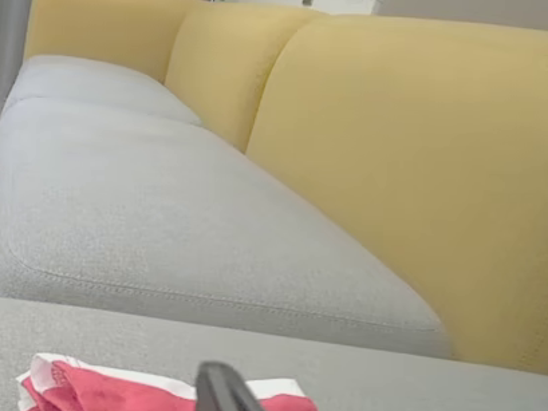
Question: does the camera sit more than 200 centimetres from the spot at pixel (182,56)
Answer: Yes

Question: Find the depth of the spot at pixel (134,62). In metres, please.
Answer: 2.876

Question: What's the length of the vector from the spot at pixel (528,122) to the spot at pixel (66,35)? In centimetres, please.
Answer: 231.3

